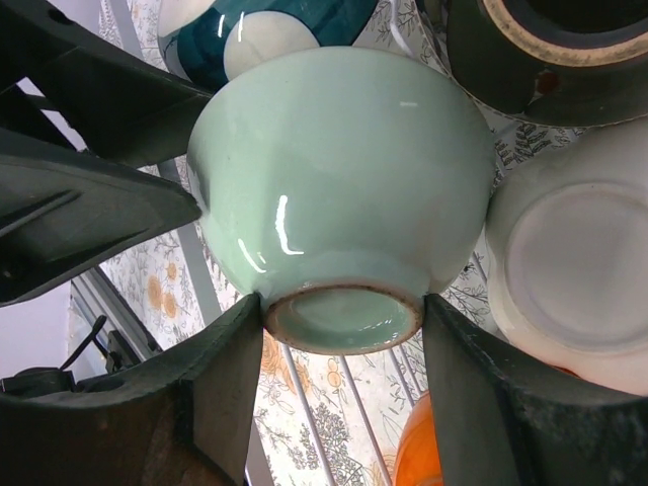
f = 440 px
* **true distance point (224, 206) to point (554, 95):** 4 inches
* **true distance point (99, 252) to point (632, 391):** 7 inches
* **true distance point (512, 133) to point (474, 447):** 6 inches
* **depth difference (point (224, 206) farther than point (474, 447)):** 2 inches
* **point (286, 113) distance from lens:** 5 inches
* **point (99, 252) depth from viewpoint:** 6 inches
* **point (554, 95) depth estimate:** 5 inches
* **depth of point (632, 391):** 5 inches
